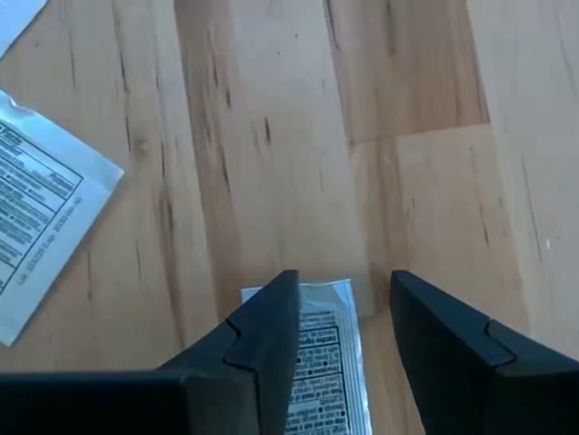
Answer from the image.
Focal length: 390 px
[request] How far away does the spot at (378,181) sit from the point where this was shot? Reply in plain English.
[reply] The spot at (378,181) lies at roughly 115 millimeters from the camera.
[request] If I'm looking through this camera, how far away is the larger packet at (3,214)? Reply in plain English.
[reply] Looking through the camera, the larger packet at (3,214) is about 116 millimeters away.
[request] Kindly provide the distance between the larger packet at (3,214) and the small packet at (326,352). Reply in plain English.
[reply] The vector from the larger packet at (3,214) to the small packet at (326,352) has a length of 101 millimeters.
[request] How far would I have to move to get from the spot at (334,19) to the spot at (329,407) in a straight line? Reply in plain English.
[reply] Measured point to point, the spot at (334,19) and the spot at (329,407) are 113 millimeters apart.
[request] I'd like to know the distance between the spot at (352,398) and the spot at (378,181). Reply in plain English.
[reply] The spot at (352,398) and the spot at (378,181) sit about 62 millimeters from each other.
